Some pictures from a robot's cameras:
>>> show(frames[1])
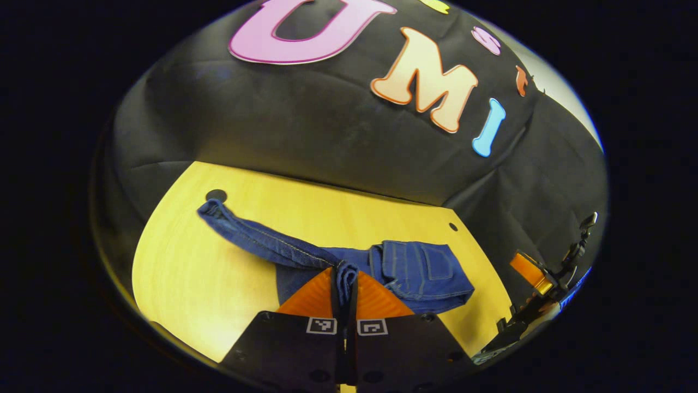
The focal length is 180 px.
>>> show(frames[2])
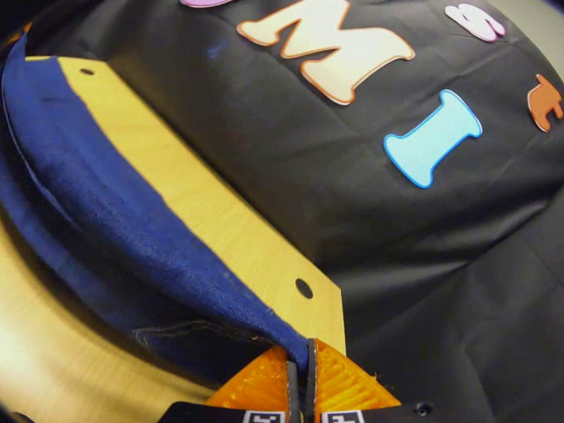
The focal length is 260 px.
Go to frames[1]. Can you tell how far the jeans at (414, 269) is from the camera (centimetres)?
34.2 centimeters.
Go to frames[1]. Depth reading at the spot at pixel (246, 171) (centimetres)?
44.6 centimeters.
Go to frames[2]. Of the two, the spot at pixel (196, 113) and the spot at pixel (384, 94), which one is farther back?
The spot at pixel (196, 113).
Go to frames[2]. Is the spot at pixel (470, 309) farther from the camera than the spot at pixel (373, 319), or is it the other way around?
The spot at pixel (373, 319).
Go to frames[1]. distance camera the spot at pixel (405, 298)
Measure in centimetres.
27.3 centimeters.
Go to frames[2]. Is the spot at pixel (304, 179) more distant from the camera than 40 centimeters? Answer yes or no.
Yes.
